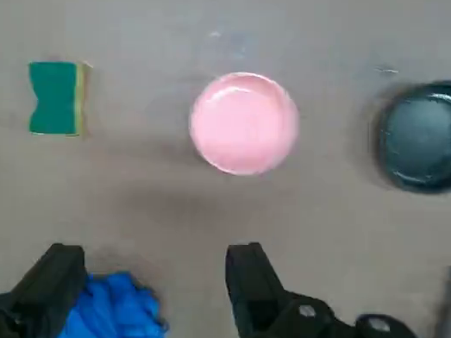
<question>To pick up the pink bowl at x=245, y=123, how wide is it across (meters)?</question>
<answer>Just about 0.147 meters.</answer>
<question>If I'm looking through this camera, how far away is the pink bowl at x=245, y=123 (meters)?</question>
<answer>Around 0.482 meters.</answer>
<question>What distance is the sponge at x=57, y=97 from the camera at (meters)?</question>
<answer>Depth: 0.466 meters.</answer>
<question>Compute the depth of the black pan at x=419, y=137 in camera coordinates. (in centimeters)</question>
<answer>It's about 49.9 centimeters away.</answer>
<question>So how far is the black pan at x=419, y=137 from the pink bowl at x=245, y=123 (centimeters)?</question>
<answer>My estimate is 26.9 centimeters.</answer>
